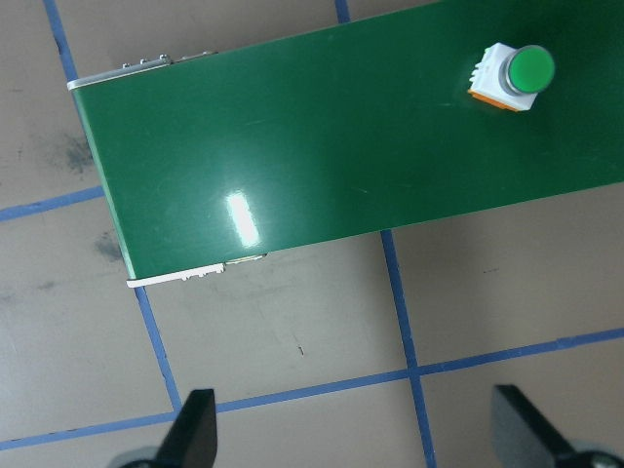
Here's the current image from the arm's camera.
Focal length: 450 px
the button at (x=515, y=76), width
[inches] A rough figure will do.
Around 1 in.
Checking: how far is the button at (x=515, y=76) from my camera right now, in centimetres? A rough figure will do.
Around 29 cm.
